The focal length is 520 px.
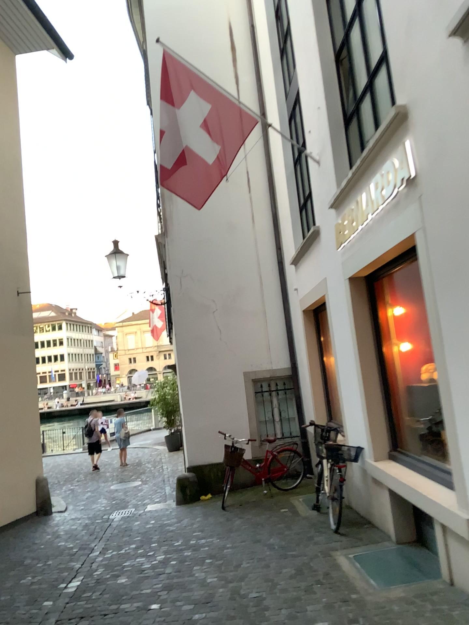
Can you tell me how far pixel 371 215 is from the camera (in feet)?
14.4

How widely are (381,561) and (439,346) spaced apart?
2048 millimetres

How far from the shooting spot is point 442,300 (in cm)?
339

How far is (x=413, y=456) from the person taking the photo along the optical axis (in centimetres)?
449

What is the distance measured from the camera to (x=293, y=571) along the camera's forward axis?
447 cm

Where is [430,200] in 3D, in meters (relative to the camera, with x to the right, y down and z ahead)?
(1.27, -0.68, 3.36)

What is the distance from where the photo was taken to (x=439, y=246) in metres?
3.36

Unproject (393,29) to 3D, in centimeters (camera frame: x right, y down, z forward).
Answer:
(114, -198, 372)

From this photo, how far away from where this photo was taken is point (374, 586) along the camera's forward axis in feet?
12.9

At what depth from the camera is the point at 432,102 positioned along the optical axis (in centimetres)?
316

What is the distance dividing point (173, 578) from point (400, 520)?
83.0 inches

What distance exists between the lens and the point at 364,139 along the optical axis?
4.93 metres

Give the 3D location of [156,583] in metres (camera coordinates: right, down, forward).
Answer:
(-0.69, 2.50, 4.69)

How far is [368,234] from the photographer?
448 cm
